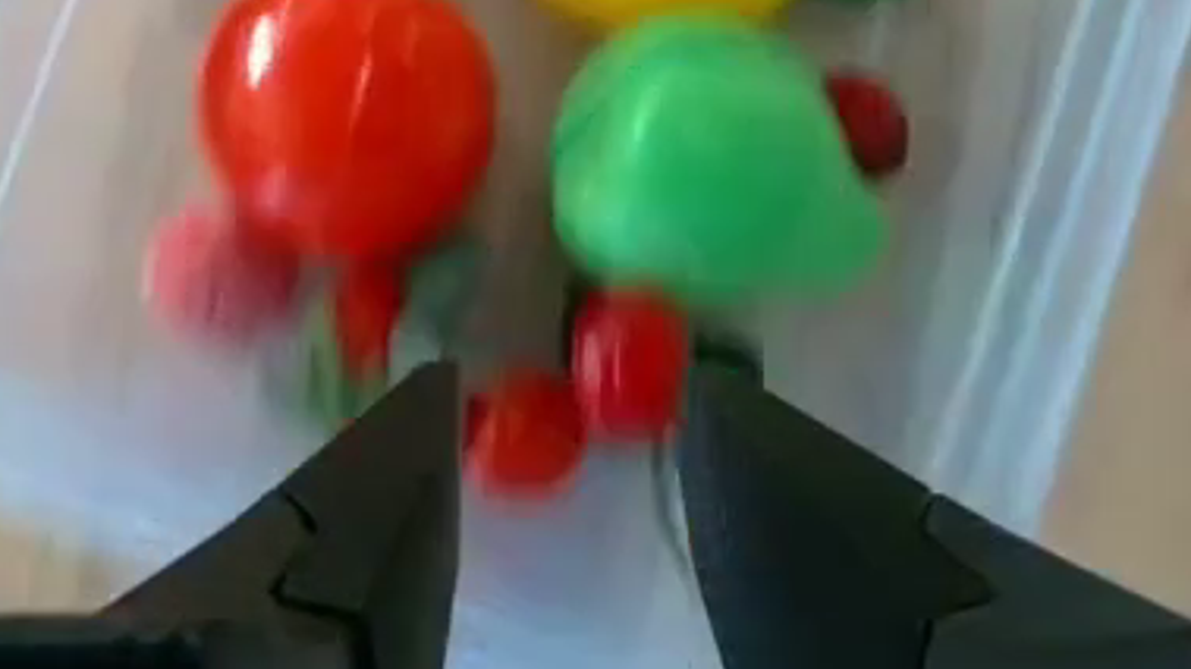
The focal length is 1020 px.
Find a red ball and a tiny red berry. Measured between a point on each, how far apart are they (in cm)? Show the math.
Red ball: at (344, 73), depth ≈ 17.0 cm
Tiny red berry: at (526, 428), depth ≈ 18.4 cm
Offset across the image ≈ 6.9 cm
Depth offset = 18.4 − 17.0 = 1.4 cm
Straight-line distance = √(offset across the image² + depth offset²) = √(6.9² + 1.4²) = 7.0 cm
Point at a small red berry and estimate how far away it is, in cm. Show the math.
Position in the image: (868, 105)
Edges: (856, 74), (891, 171)
Size in the image = √((891 − 856)² + (171 − 74)²) = 103 px
Real size ≈ 2.0 cm
Depth = focal length × real size ÷ size in the image = 1020 × 2.0 ÷ 103 = 19.8 cm
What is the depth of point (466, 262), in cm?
19.1
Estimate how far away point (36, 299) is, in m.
0.222
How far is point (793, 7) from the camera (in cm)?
21.2
